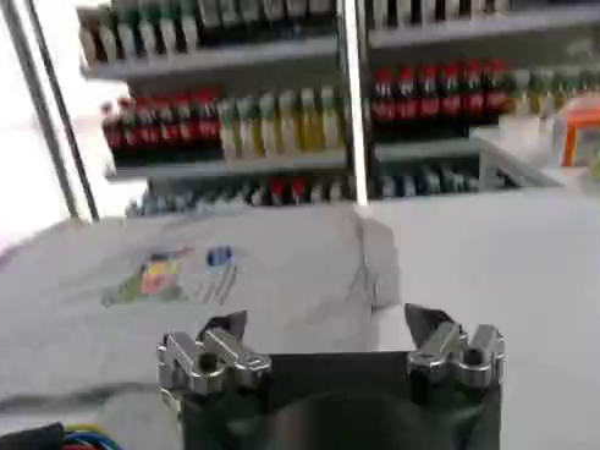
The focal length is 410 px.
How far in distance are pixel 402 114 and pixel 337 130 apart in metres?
0.219

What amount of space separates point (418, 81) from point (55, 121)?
183.4 centimetres

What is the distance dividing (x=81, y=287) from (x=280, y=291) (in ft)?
0.844

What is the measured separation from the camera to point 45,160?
87.64 inches

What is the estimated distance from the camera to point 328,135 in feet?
4.507

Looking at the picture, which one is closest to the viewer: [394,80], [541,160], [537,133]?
[541,160]

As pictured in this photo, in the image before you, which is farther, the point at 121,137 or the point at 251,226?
the point at 121,137

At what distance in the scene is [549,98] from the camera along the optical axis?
48.86 inches

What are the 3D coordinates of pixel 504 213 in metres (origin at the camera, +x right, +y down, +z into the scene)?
(0.291, -0.017, 0.563)

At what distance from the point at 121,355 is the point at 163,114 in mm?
1228

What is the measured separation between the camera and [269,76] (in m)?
1.623

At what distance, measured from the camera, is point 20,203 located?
2.358 meters

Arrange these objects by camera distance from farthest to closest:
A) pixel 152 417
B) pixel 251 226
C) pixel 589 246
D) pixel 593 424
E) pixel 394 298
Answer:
1. pixel 251 226
2. pixel 589 246
3. pixel 394 298
4. pixel 152 417
5. pixel 593 424

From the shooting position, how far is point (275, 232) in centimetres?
59.3

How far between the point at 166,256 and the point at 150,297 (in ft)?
0.364

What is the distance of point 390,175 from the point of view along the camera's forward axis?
1559mm

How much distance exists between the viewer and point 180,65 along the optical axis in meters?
1.362

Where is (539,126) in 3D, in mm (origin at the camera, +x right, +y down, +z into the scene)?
(628, -258, 1031)

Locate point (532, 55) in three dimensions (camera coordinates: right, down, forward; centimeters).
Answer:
(87.8, -63.9, 149.0)

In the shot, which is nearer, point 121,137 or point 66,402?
point 66,402

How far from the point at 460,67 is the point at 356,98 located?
0.397 metres

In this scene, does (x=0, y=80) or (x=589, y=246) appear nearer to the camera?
(x=589, y=246)

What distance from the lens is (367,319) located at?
0.372 m
